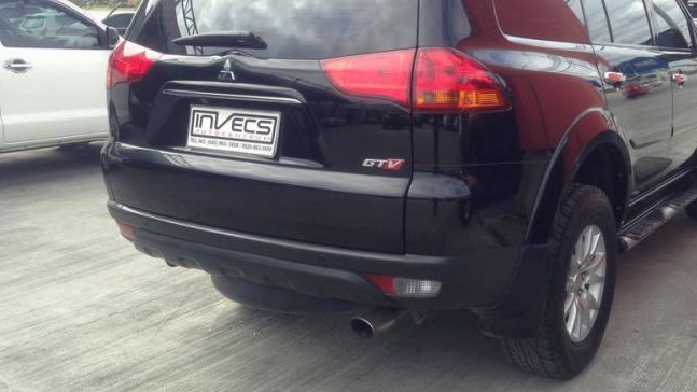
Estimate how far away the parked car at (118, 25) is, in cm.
839.1
